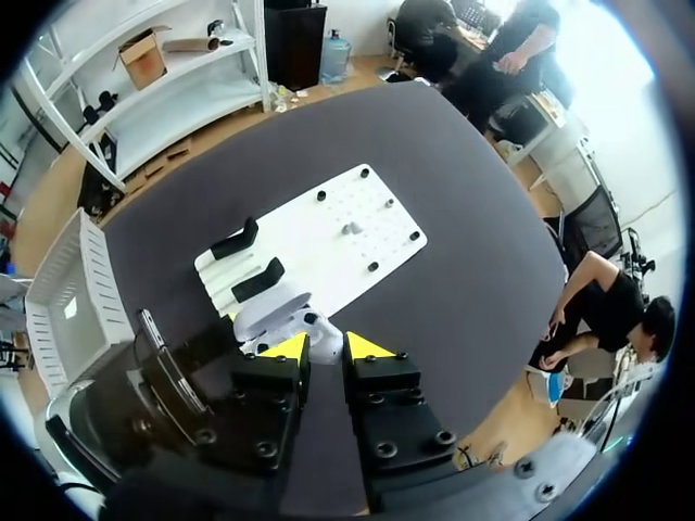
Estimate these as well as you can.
[request] What's the front-to-back distance from pixel <478, 241> to pixel <209, 118>, relative to the camera?
A. 0.24 m
B. 0.73 m
C. 0.35 m
D. 0.51 m
[reply] B
[request] Which is nearest the camera out of the case located at <272, 309> and pixel <247, 84>?
A. the case located at <272, 309>
B. pixel <247, 84>
[reply] A
[request] quick q: pixel <404, 68> under 0.71 m from the cam?
A. No
B. Yes
[reply] A
[request] Can you tell me whether pixel <349, 213> or pixel <264, 70> is closer to the camera?
A. pixel <264, 70>
B. pixel <349, 213>
[reply] B
[request] Camera-to-pixel <279, 104> range?
A. 5.26 m
B. 2.04 m
C. 3.27 m
D. 1.27 m
[reply] D
